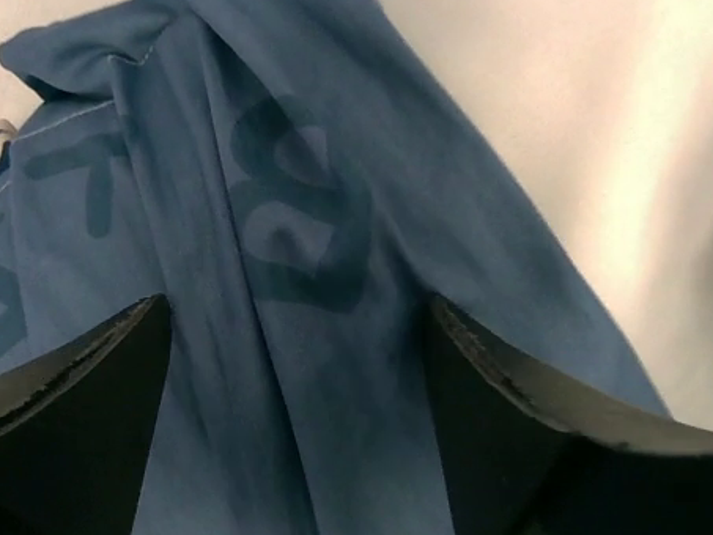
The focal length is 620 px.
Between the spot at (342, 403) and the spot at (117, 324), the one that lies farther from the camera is the spot at (342, 403).
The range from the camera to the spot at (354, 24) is 15.2 cm.
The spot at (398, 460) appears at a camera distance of 15.2 cm.
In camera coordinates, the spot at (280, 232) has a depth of 15.1 cm.
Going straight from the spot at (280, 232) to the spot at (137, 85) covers 6.6 cm.
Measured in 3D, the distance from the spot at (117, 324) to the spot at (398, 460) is 7.5 cm.
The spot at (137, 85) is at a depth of 17.2 cm.
